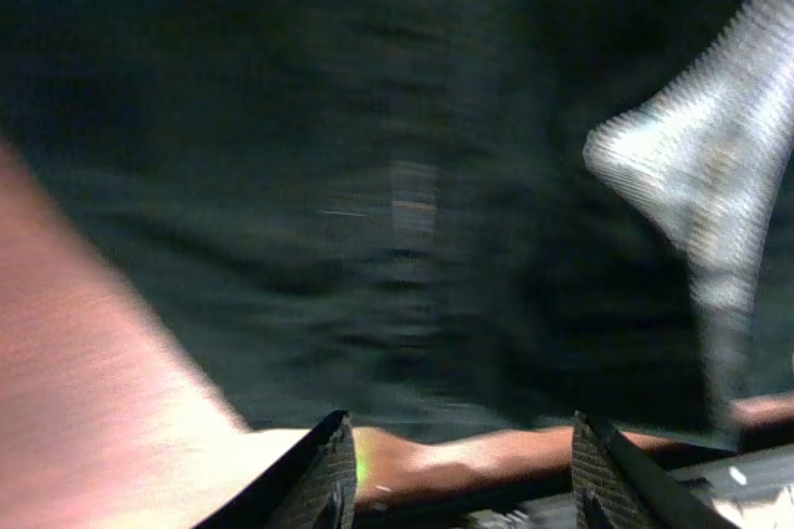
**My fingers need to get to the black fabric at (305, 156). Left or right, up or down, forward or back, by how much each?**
Left by 62 mm, up by 30 mm and forward by 110 mm.

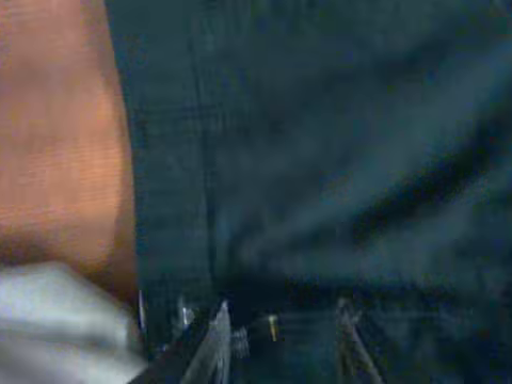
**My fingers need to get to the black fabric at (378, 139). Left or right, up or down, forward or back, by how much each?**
Right by 55 mm, up by 10 mm and forward by 130 mm.

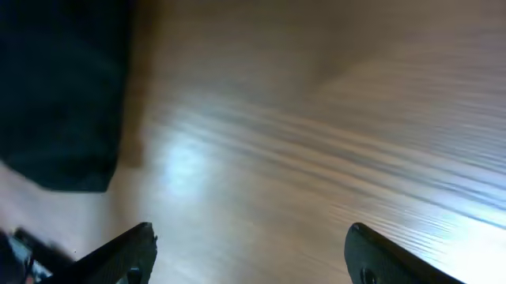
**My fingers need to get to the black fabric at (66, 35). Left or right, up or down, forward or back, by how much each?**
Left by 141 mm, up by 64 mm and forward by 136 mm.

